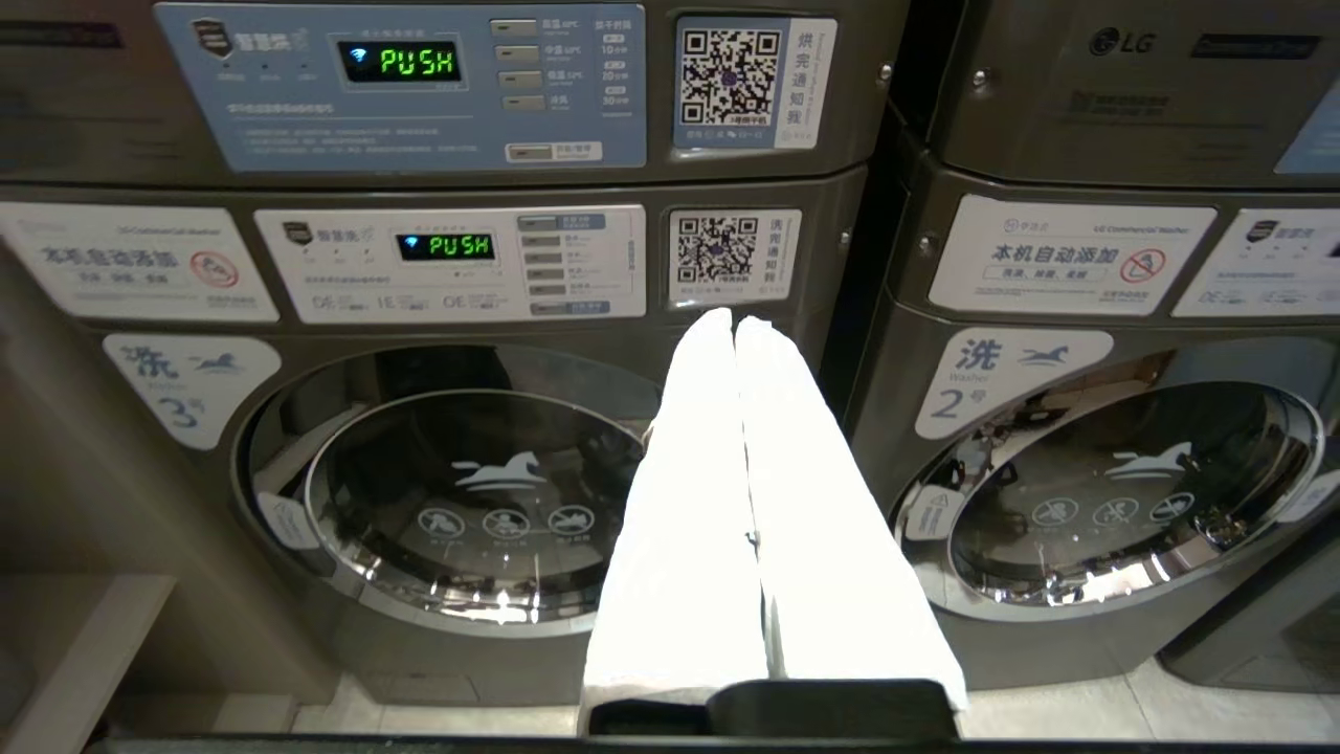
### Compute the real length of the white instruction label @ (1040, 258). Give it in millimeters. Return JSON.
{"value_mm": 193}

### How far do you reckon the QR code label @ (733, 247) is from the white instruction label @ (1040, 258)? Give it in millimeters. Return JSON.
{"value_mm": 248}

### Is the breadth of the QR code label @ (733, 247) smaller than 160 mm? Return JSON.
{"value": true}

